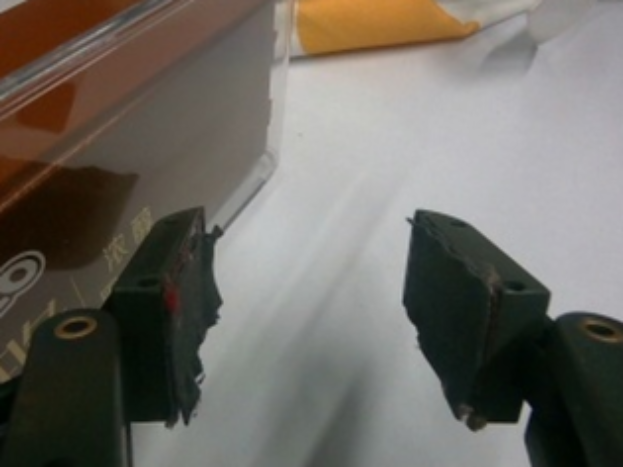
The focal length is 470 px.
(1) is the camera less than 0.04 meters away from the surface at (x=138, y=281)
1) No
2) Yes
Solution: 1) No
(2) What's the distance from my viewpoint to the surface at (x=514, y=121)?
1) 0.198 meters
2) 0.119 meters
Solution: 1) 0.198 meters
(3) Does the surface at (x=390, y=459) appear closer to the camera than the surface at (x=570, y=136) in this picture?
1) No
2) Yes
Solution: 2) Yes
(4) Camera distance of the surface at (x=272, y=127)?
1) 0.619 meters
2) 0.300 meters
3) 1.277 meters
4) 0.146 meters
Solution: 4) 0.146 meters
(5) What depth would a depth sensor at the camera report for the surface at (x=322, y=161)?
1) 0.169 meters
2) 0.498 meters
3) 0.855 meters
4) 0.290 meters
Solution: 1) 0.169 meters
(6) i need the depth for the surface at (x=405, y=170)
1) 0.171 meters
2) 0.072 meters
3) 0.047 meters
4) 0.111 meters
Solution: 1) 0.171 meters
